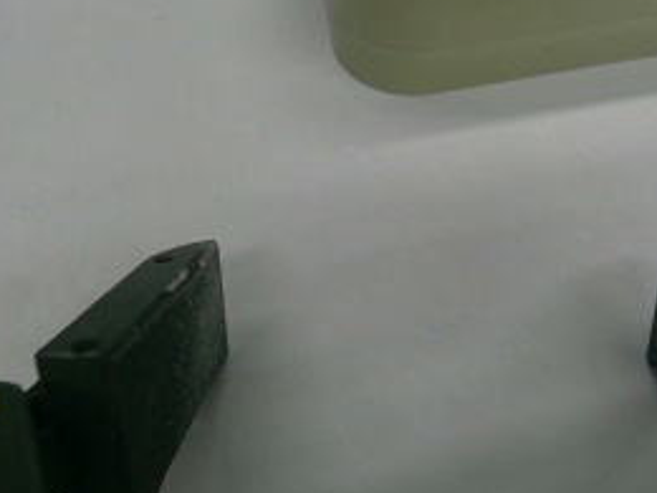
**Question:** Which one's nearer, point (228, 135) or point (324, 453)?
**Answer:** Point (324, 453)

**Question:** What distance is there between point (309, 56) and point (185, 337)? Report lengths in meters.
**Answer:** About 0.086 metres

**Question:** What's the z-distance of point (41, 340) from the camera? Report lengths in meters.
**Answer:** About 0.112 metres

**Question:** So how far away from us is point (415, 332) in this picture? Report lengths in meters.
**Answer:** About 0.103 metres

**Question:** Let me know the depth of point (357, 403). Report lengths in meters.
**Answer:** About 0.099 metres

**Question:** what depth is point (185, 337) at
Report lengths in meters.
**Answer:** About 0.080 metres

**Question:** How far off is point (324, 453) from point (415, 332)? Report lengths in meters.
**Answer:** About 0.027 metres

